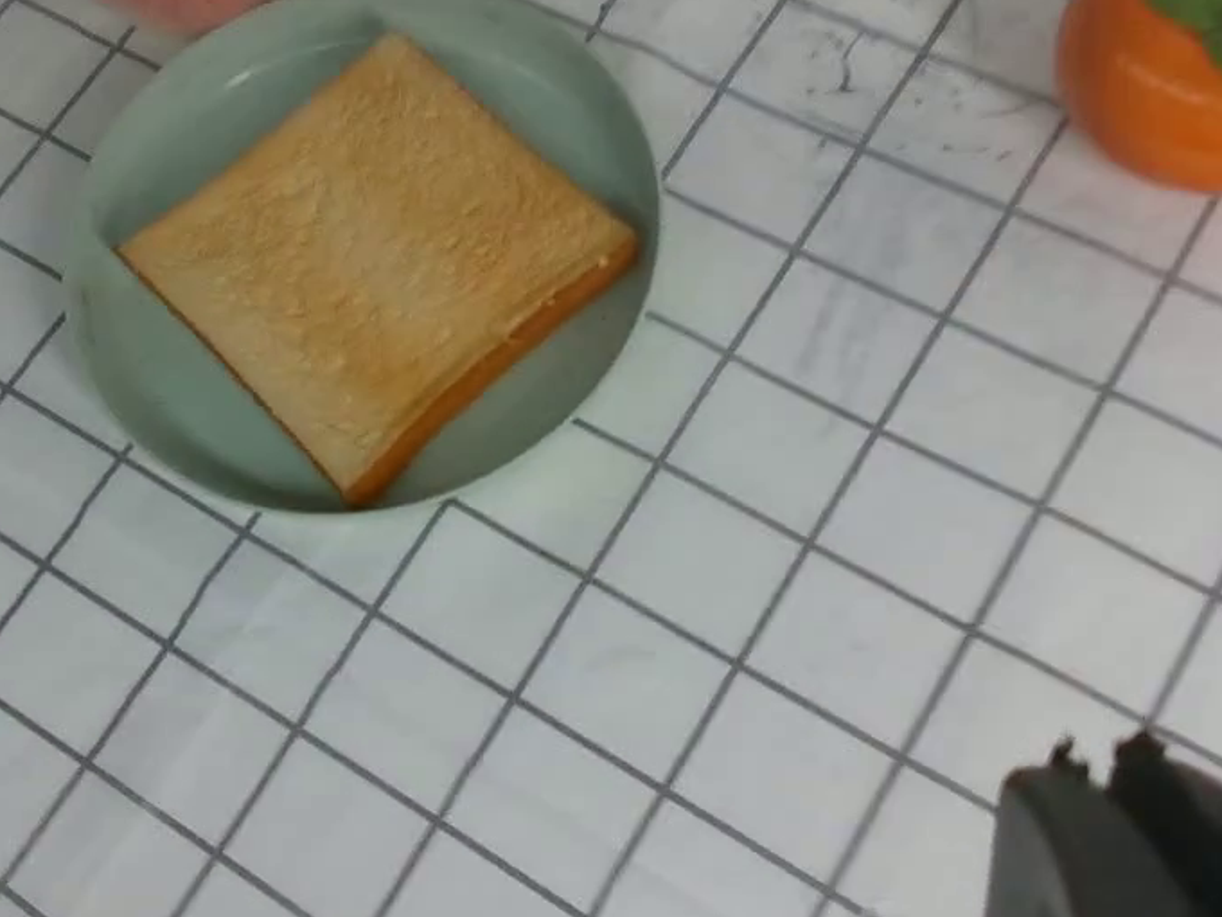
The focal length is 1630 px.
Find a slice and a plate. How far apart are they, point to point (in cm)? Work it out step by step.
Slice: at (390, 250), depth ≈ 46.2 cm
Plate: at (247, 74), depth ≈ 53.9 cm
Difference across the image ≈ 8.6 cm
Depth difference = 53.9 − 46.2 = 7.7 cm
Total distance = √(difference across the image² + depth difference²) = √(8.6² + 7.7²) = 11.5 cm
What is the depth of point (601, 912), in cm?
43.0
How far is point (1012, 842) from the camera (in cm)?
10.2
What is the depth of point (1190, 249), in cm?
47.2
